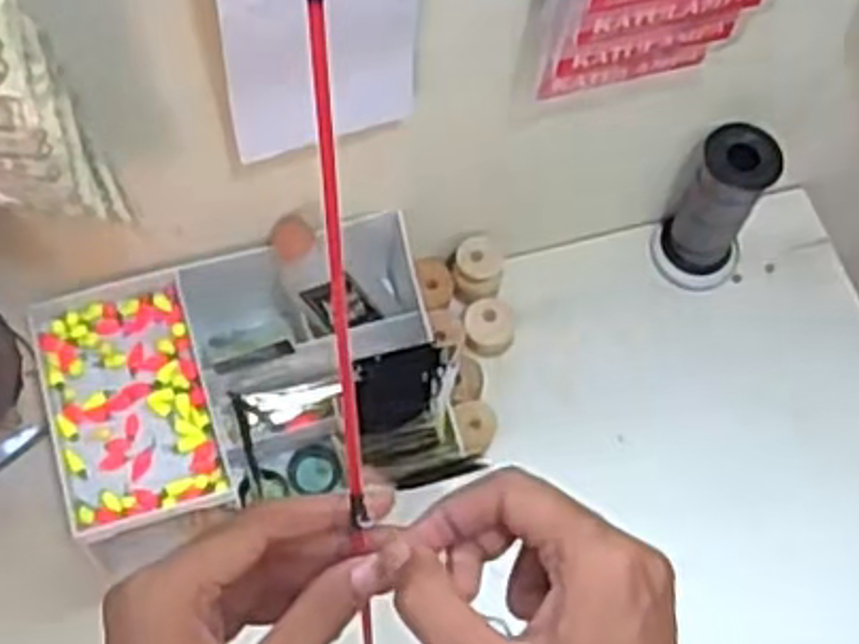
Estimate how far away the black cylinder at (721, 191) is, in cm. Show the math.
Opposite edges: (758, 127), (683, 277)
True span ≈ 11.1 cm
Span in pixels = sqrt((758 - 683)^2 + (277 - 127)^2) = 168 px
Focal length ≈ 1230 px
Depth = focal length * true span / span in pixels = 1230 * 11.1 / 168 = 81.3 cm
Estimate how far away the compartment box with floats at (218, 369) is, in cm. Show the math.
Opposite edges: (53, 459), (442, 350)
True span ≈ 24.3 cm
Span in pixels = sqrt((442 - 53)^2 + (459 - 350)^2) = 404 px
Depth = focal length * true span / span in pixels = 1230 * 24.3 / 404 = 74.0 cm
